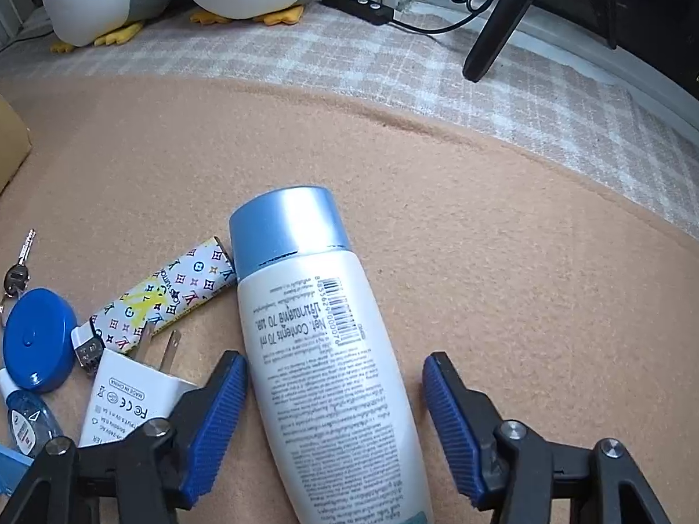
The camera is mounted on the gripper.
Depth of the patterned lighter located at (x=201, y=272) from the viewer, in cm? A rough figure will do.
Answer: ~14 cm
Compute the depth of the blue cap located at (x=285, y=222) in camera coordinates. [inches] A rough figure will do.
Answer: ~5 in
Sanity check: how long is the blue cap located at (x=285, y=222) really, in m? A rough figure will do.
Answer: ~0.04 m
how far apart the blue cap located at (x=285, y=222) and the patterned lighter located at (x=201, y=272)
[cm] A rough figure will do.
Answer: ~4 cm
